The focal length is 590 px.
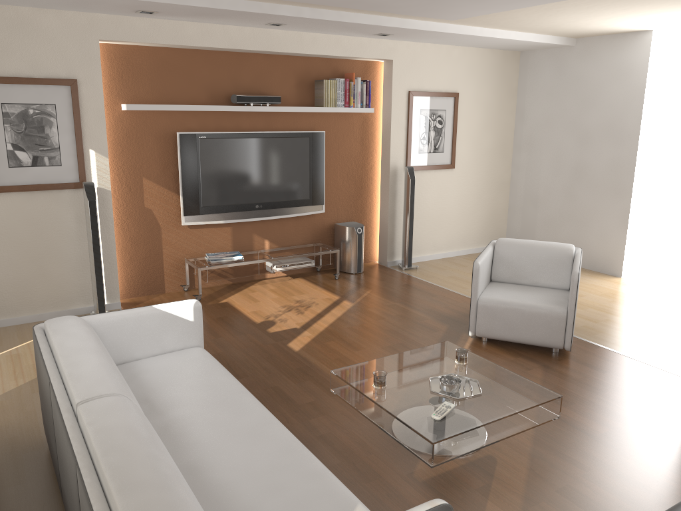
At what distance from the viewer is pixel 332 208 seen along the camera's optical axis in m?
6.65

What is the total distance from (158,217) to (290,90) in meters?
1.87

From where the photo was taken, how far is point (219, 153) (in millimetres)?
5727

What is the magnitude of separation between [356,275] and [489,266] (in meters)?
1.93

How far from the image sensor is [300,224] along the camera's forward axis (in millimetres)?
6472

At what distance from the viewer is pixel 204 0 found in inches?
174

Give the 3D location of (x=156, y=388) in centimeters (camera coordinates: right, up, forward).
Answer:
(-94, -68, 301)

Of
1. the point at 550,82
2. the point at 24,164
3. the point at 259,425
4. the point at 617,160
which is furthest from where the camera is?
the point at 550,82

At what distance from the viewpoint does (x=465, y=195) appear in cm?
736

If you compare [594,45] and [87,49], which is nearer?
[87,49]

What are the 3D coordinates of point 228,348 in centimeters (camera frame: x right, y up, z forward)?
(-85, -71, 447)

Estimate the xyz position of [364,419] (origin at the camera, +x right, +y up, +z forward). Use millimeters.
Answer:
(143, -963, 3464)

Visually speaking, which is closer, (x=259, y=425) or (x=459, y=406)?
(x=259, y=425)

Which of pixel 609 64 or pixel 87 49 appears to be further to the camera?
pixel 609 64

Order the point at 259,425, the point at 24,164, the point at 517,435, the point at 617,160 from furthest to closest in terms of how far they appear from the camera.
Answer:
1. the point at 617,160
2. the point at 24,164
3. the point at 517,435
4. the point at 259,425

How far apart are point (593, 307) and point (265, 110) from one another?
12.0ft

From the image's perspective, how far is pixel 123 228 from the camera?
5.48m

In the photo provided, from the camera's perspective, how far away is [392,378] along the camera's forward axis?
3318 millimetres

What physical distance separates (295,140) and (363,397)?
362 centimetres

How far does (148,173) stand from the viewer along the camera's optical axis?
550 centimetres

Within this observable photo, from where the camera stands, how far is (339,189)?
21.8 feet

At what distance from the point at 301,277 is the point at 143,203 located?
183cm

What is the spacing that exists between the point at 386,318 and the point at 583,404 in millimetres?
1905
